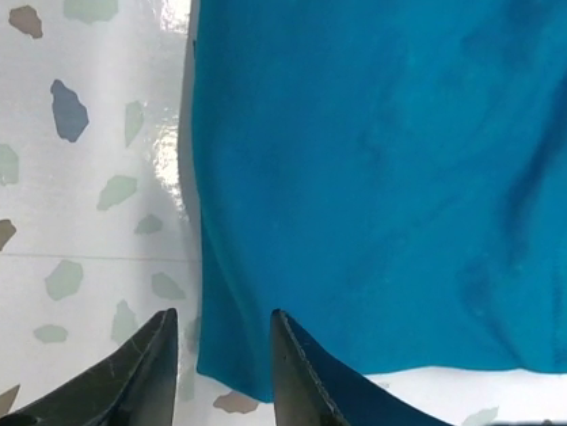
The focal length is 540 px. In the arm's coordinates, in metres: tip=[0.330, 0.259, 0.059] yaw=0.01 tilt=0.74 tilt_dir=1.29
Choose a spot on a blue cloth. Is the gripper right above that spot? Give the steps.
Blue cloth: pixel (422, 124)
Going straight down, the gripper lands at: (188, 286)
Gap right in the image ≈ 0.086 m
Gap up in the image ≈ 0.059 m
Image right, in the arm's axes = (cos(yaw), sin(yaw)) = (cos(0.01), sin(0.01)) = (1.000, 0.010)
Image up, in the arm's axes = (-sin(yaw), cos(yaw)) = (-0.010, 1.000)
Move = gap right × image right + gap up × image up = 0.086 × (1.000, 0.010) + 0.059 × (-0.010, 1.000) = (0.085, 0.060) m
Goal = tip + move = (0.330, 0.259) + (0.085, 0.060) = (0.415, 0.319) m
Length of the move = √(0.085² + 0.060²) = 0.104 m
Lined up (within 0.02 m)? 0.104 ≥ 0.02, so no
